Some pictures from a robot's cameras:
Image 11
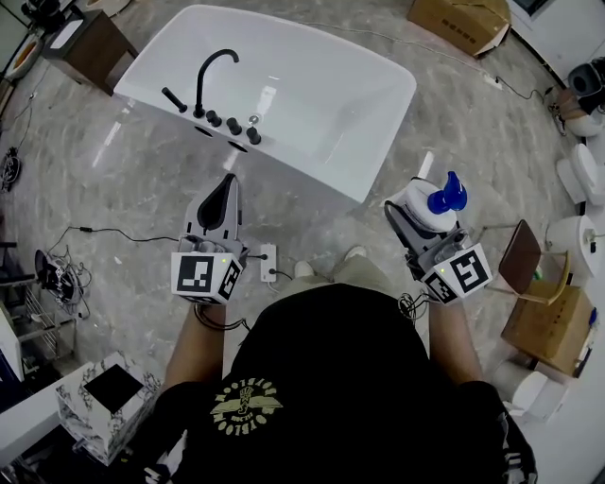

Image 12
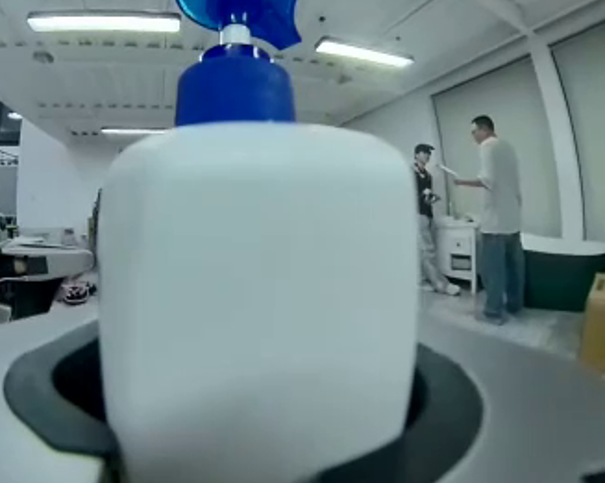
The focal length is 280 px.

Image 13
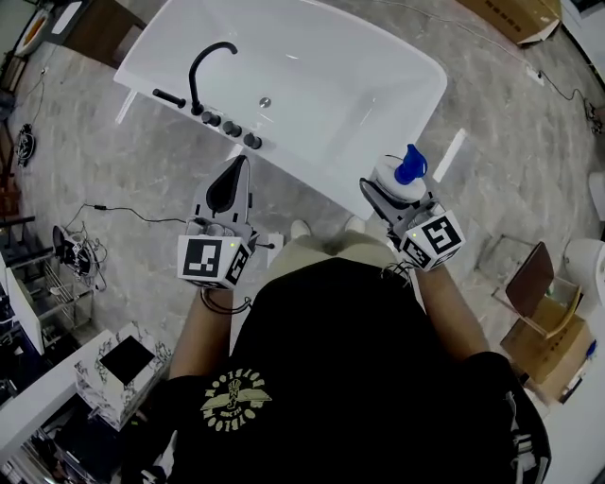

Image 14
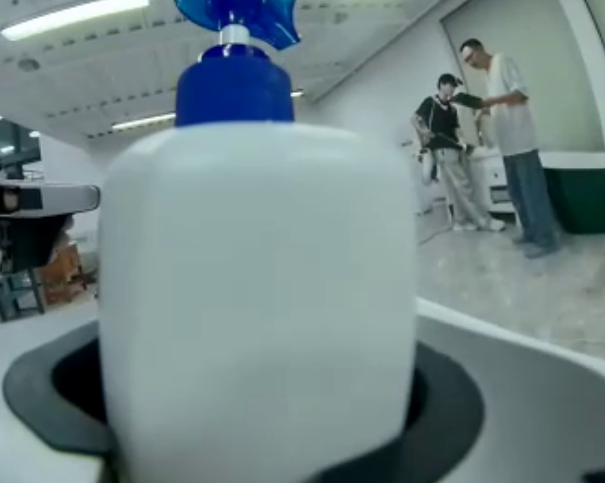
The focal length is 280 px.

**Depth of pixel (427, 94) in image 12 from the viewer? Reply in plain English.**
Roughly 3.64 meters.

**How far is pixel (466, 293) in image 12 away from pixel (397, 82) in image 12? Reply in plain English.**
Close to 2.87 meters.

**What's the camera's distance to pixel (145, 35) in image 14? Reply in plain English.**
Pixel (145, 35) in image 14 sits about 1.94 meters away.

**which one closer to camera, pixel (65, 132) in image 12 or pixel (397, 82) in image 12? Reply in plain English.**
Pixel (397, 82) in image 12 is nearer.

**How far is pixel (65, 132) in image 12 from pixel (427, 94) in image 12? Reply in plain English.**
Straight line: 6.91 meters.

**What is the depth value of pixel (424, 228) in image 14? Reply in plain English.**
Somewhere near 3.59 meters.

